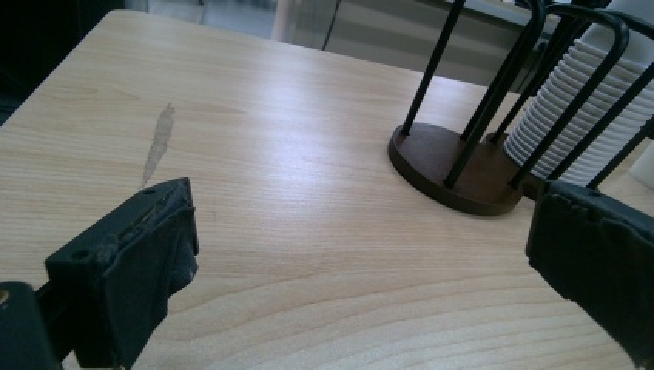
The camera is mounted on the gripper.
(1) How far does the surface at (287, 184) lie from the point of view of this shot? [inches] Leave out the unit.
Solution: 7.9
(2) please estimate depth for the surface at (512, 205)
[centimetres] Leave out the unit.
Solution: 23.8
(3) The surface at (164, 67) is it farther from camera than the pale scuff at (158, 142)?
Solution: Yes
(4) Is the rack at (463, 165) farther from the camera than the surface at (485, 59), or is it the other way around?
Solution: surface at (485, 59)
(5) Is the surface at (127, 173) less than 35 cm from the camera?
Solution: Yes
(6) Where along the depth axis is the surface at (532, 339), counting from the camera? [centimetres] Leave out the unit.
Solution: 15.9
